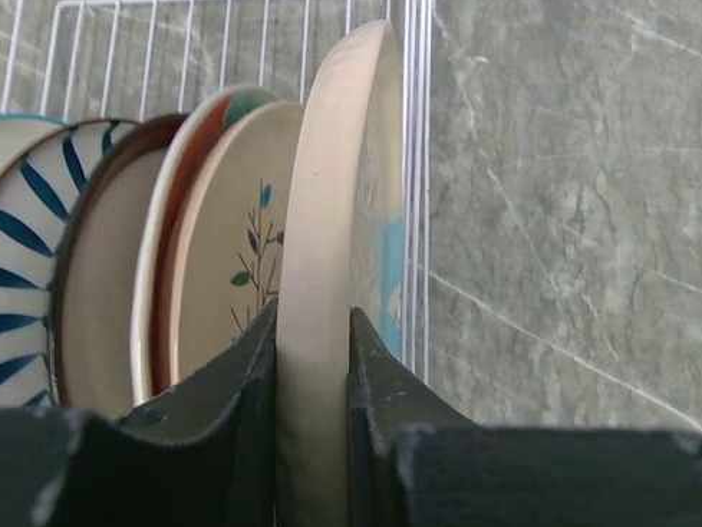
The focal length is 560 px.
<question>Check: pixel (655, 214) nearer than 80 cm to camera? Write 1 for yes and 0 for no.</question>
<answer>1</answer>
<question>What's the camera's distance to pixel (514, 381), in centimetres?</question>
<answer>36.9 cm.</answer>
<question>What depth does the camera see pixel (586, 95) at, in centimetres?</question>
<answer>39.2 cm.</answer>
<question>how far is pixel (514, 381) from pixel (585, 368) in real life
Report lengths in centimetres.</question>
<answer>4.6 cm.</answer>
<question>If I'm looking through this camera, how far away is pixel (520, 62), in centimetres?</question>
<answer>40.1 cm.</answer>
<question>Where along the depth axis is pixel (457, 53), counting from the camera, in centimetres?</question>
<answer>40.7 cm.</answer>
